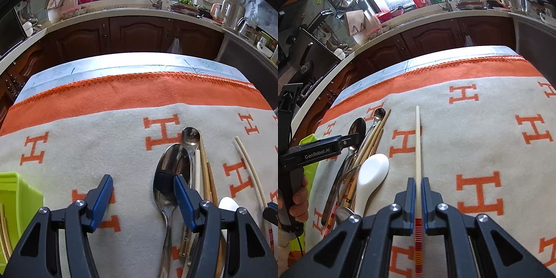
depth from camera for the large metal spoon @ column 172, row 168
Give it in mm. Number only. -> 109
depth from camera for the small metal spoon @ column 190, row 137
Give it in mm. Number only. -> 145
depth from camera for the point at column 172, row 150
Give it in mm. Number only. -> 117
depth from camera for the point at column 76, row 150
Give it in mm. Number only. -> 138
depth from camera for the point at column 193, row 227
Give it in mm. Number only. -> 58
